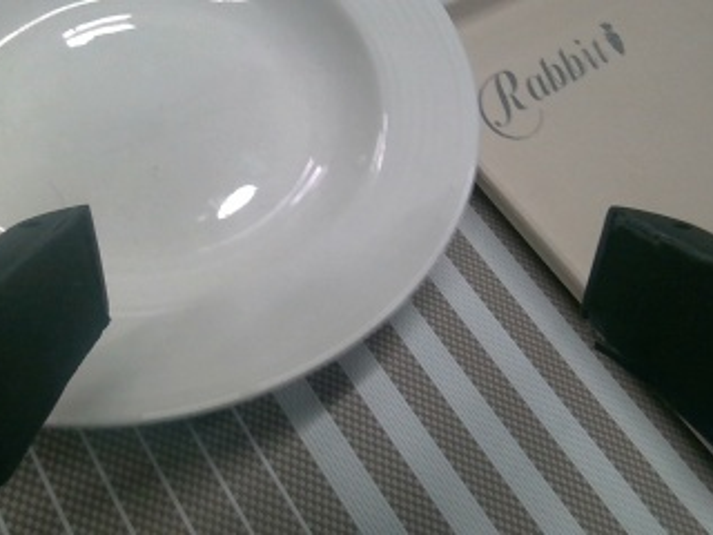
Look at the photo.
Comparing the tray at (645, 123) with the plate at (177, 179), the nearer to the camera is the plate.
The scene depth at pixel (382, 172) is 15 centimetres.
Going straight from the plate at (177, 179) to the tray at (645, 123) covers 20 centimetres.
Of pixel (584, 469) and pixel (624, 348), the one farther from the camera is pixel (584, 469).
The estimated depth of pixel (266, 163) from the camera is 17 centimetres.
Between pixel (435, 304) and pixel (257, 181), the distance is 7 centimetres.
